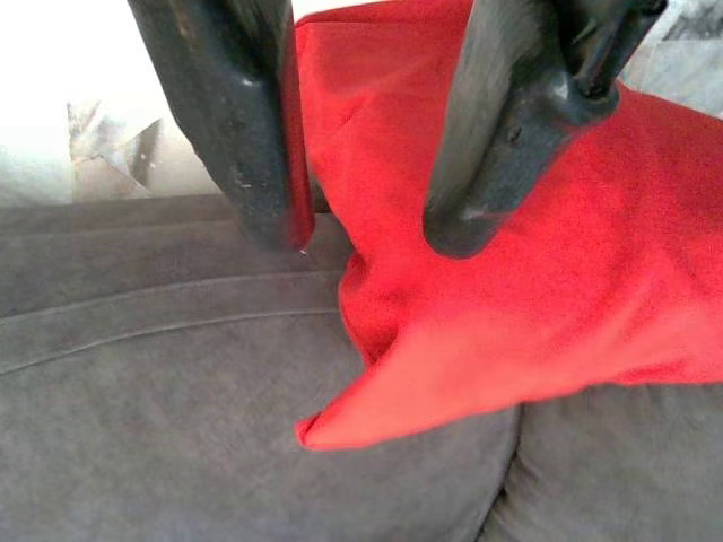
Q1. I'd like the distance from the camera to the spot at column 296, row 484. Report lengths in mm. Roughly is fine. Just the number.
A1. 364

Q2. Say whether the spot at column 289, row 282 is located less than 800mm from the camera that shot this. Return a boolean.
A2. True

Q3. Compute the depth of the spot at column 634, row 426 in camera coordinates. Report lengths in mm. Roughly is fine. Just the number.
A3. 287

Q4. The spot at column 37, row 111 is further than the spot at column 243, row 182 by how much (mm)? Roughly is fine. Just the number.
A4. 530

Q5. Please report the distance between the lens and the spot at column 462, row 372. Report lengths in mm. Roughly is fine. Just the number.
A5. 201

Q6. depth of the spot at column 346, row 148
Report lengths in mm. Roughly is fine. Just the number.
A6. 289

